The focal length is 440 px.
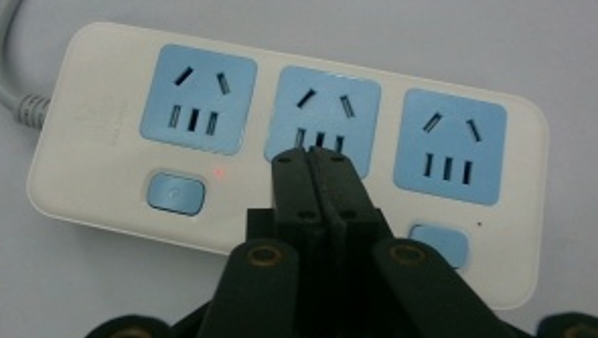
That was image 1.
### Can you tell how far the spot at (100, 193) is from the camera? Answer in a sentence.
I'd say 13.9 centimetres.

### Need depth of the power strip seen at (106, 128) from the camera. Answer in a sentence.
Its depth is about 14.2 centimetres.

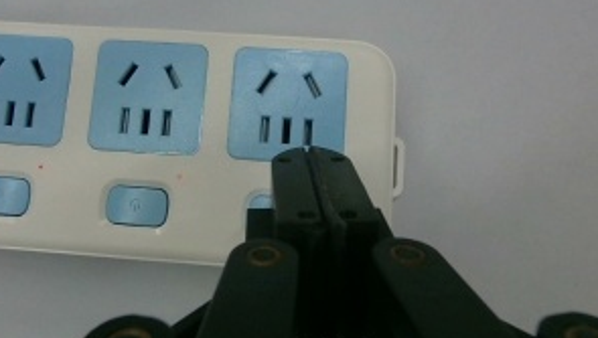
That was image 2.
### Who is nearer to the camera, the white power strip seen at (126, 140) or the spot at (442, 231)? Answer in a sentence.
I'd say the white power strip seen at (126, 140).

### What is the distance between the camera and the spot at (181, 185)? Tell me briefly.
Estimated at 12.7 centimetres.

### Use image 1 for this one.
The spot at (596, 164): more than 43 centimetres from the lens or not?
nope

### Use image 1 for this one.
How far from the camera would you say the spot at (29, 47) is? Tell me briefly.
Maybe 17.6 centimetres.

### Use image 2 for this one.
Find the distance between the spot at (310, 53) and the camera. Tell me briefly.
Estimated at 13.3 centimetres.

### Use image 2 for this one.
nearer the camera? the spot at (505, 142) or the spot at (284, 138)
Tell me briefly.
The spot at (284, 138).

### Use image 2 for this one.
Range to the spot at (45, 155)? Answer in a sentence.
I'd say 12.6 centimetres.

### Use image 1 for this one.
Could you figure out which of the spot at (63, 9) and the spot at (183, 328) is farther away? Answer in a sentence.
The spot at (63, 9) is further away.

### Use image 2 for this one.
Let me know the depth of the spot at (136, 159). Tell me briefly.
About 12.7 centimetres from the camera.

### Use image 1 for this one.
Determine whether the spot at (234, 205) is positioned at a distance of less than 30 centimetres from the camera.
yep

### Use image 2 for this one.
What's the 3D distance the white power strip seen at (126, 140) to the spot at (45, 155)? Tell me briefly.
Around 2.5 centimetres, point to point.

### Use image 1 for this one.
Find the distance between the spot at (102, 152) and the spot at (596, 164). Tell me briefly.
Around 18.6 centimetres, point to point.

